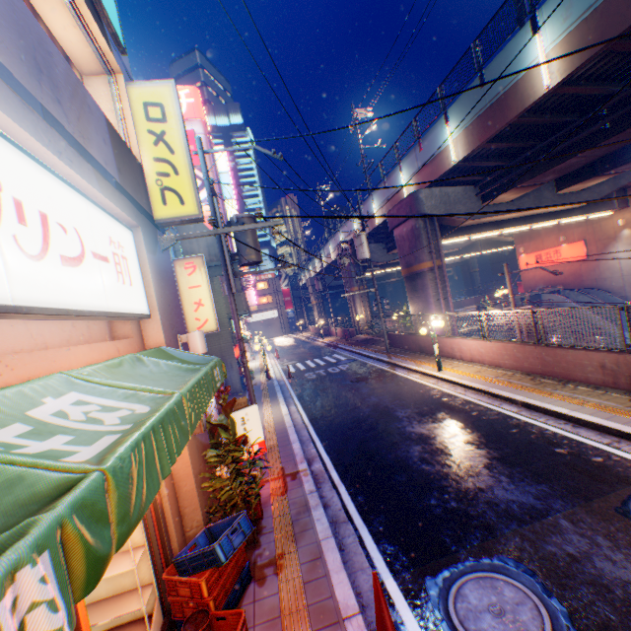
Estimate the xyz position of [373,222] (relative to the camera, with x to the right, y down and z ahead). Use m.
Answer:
(4.80, -7.76, 26.27)

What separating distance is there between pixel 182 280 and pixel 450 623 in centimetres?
1312

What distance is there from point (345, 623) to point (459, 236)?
20.8 meters

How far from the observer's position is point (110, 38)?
5.23 meters

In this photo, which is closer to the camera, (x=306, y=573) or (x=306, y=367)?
(x=306, y=573)

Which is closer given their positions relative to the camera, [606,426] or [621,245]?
[606,426]

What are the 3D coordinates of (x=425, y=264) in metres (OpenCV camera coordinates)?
(6.58, -3.04, 18.89)

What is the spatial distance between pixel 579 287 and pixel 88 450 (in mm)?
35407

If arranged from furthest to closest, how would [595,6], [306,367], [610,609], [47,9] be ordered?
[306,367], [595,6], [47,9], [610,609]

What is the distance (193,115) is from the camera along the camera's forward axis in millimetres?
37781

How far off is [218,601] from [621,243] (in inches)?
1280

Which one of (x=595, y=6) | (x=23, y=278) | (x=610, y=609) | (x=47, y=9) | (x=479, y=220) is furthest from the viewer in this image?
(x=479, y=220)

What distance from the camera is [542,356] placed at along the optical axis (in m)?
10.2

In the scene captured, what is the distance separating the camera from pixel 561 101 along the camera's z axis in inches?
466

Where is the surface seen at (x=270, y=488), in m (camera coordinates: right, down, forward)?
(-0.98, 3.78, 6.90)

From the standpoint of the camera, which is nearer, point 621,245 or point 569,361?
point 569,361

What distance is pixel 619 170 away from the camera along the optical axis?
17359mm

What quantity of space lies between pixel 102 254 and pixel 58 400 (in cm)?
210

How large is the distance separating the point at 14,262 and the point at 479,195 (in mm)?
21357

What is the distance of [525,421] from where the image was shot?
26.3 ft

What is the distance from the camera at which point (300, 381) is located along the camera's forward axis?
18141mm

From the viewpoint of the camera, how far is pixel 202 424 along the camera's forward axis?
5387 mm

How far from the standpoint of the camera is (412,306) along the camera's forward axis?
21.2 m
